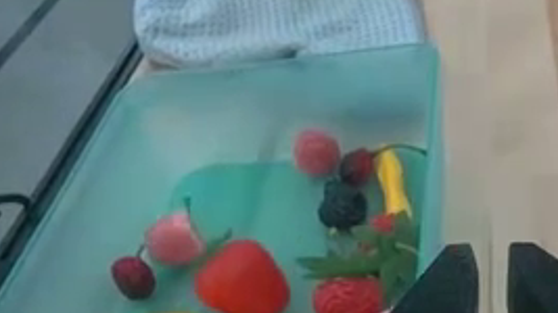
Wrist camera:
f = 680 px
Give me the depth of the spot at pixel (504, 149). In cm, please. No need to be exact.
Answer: 38 centimeters.
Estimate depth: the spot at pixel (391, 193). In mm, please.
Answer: 354 millimeters.
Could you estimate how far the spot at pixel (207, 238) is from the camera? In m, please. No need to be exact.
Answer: 0.40 meters.
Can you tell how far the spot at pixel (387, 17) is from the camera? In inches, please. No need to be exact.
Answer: 19 inches.
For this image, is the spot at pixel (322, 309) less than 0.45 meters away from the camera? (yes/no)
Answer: Yes.
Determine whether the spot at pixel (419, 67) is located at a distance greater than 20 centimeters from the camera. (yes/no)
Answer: Yes.
